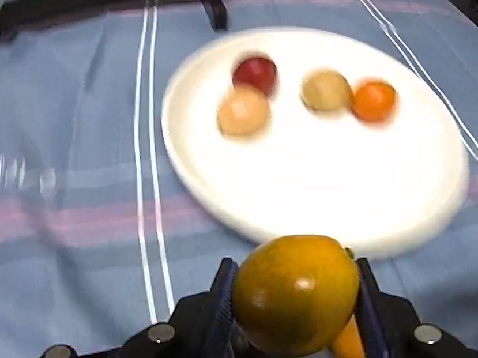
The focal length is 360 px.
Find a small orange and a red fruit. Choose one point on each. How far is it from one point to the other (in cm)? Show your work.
Small orange: pixel (374, 100), depth ≈ 30.2 cm
Red fruit: pixel (254, 74), depth ≈ 29.1 cm
Difference in the image plane ≈ 10.6 cm
Depth difference = 30.2 − 29.1 = 1.1 cm
Straight-line distance = √(difference in the image plane² + depth difference²) = √(10.6² + 1.1²) = 10.7 cm
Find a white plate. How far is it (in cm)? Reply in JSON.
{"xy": [409, 180], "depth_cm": 28.9}
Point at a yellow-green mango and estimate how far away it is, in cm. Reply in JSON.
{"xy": [296, 295], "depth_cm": 9.6}
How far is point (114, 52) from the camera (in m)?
0.34
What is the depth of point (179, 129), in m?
0.26
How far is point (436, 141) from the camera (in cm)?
30.5
